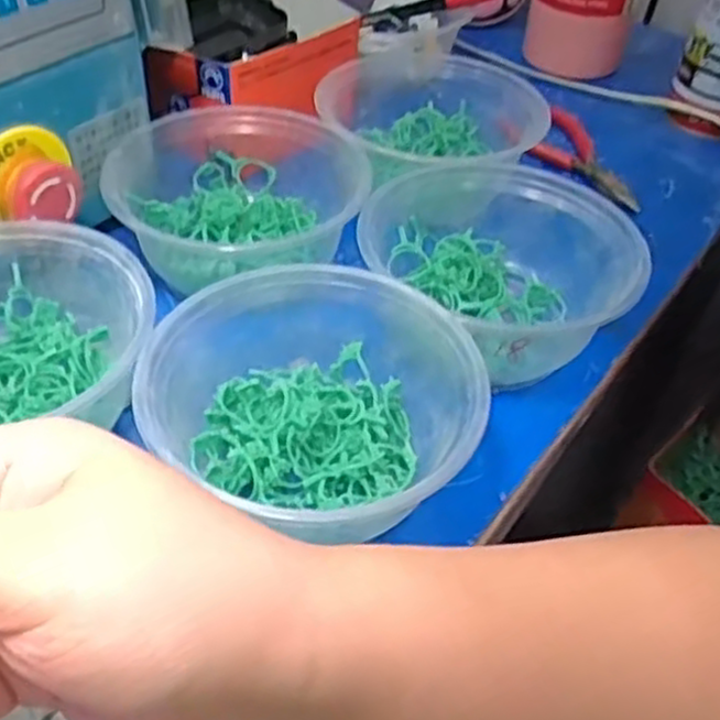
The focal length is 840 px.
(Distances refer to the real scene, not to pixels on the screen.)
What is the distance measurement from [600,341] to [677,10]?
0.422m

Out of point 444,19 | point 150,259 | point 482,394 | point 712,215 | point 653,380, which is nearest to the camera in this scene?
point 482,394

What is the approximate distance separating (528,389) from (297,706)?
0.272 metres

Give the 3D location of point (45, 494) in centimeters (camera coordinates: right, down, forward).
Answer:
(-6.6, 2.8, 17.3)

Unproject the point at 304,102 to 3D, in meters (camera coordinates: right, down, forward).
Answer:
(-0.033, -0.150, 0.494)

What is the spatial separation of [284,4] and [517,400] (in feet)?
1.157

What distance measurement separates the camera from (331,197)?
1.600ft

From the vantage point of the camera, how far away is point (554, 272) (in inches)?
17.99

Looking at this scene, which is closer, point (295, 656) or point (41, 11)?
point (295, 656)

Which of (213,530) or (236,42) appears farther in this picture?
(236,42)

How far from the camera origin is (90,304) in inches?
15.60

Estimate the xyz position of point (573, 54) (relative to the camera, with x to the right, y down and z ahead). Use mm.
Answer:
(162, -232, 648)

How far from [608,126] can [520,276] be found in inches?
8.64

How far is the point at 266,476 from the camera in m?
0.335

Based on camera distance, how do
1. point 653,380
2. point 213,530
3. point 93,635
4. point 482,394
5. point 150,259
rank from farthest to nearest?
point 653,380 > point 150,259 > point 482,394 > point 213,530 > point 93,635

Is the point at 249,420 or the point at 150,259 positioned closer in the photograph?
the point at 249,420

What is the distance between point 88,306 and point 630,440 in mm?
735

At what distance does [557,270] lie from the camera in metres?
0.456

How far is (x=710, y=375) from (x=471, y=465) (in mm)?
583

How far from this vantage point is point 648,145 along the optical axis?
0.605 metres

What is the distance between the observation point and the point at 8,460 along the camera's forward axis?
178mm

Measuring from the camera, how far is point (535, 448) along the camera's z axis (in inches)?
15.51

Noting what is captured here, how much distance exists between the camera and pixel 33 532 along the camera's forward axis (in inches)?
6.50
